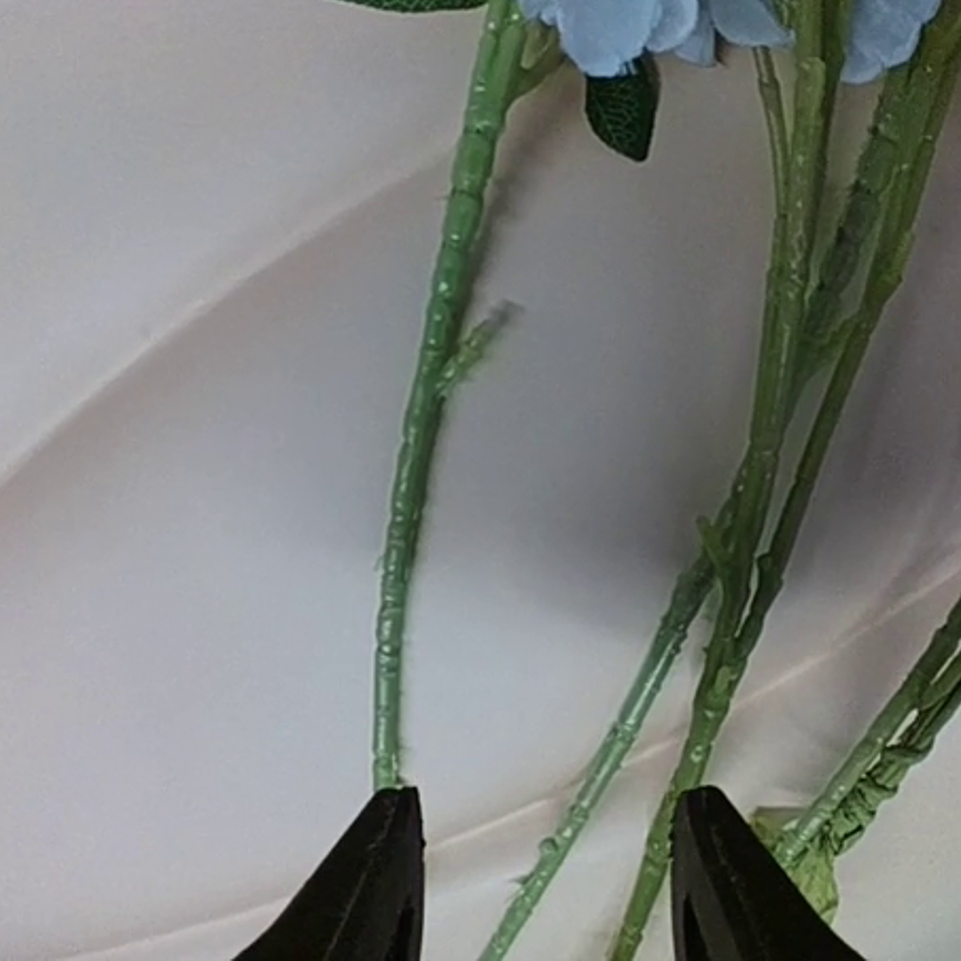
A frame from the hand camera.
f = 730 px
How far would my fingertips travel in a straight line to get to the stem at pixel [505, 37]? Close to 12.2 centimeters.
